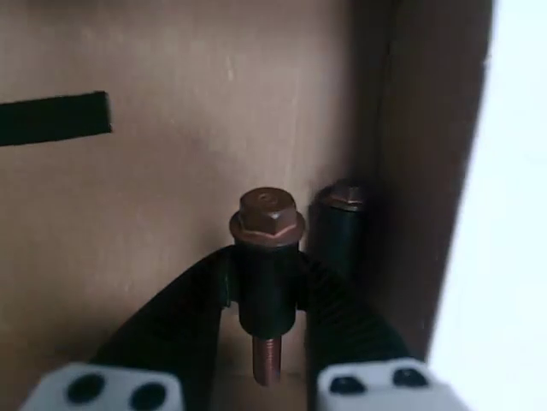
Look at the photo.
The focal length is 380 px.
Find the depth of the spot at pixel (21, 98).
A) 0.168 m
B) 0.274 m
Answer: A) 0.168 m
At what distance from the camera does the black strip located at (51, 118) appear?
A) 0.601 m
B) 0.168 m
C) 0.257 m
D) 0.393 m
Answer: B) 0.168 m
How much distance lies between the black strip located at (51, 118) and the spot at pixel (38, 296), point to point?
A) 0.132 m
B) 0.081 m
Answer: B) 0.081 m
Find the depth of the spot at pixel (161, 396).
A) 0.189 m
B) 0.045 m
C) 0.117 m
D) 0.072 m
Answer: D) 0.072 m
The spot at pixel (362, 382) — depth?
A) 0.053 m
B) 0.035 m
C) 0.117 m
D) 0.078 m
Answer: D) 0.078 m
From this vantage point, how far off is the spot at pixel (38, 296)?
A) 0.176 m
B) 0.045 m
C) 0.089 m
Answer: A) 0.176 m
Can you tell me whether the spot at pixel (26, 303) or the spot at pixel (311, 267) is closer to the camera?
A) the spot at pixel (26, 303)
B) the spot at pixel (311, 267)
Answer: B) the spot at pixel (311, 267)
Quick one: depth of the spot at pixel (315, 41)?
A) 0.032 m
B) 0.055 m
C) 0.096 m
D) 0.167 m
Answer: D) 0.167 m
